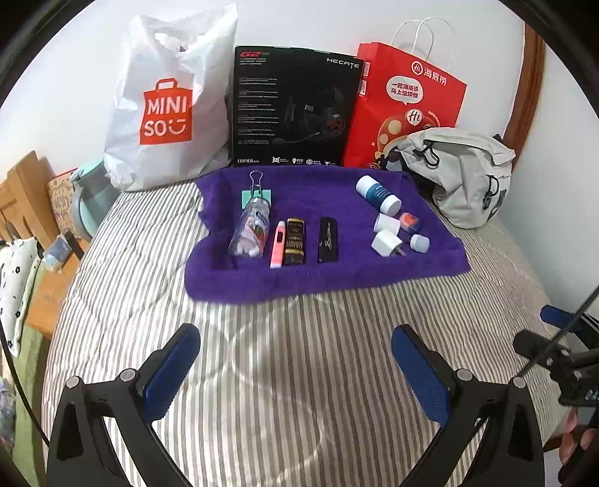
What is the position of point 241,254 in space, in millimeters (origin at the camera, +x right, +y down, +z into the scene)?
(-62, -6, 253)

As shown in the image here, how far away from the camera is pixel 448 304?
0.25 m

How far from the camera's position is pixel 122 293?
0.21m

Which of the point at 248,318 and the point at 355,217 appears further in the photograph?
the point at 355,217

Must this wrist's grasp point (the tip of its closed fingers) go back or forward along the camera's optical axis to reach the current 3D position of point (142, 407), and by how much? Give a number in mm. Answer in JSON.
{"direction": "back", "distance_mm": 78}

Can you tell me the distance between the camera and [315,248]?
10.95 inches

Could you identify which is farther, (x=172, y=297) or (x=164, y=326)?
(x=172, y=297)

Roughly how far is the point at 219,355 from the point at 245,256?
113mm

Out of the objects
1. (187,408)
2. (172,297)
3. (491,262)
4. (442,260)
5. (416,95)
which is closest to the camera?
(187,408)

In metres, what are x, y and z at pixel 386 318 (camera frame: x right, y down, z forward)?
(0.097, 0.063, 0.229)

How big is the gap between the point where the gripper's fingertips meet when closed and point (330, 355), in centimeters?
9.2

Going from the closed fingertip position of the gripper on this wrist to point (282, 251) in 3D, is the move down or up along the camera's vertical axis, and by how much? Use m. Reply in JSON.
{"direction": "up", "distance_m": 0.044}

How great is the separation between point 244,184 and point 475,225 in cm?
43.2

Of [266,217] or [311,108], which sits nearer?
[266,217]

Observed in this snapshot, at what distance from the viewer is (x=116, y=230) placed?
0.27 m

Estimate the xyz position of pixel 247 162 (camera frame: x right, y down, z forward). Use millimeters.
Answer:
(-91, -182, 394)

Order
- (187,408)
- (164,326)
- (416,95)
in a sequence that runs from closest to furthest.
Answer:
(187,408) < (164,326) < (416,95)

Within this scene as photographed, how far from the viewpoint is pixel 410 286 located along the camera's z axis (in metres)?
0.26

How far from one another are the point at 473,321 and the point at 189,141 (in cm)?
47.8

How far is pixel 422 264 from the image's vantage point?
25.0 centimetres

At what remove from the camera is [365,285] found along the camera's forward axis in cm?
24.8

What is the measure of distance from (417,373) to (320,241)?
8.21 inches

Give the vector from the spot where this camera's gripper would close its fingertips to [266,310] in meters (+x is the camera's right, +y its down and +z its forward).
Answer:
(-0.029, 0.015, 0.093)

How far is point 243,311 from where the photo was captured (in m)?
0.22

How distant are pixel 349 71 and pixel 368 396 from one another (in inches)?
17.44

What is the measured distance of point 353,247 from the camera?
0.939 ft

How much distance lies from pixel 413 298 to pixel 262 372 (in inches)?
7.47
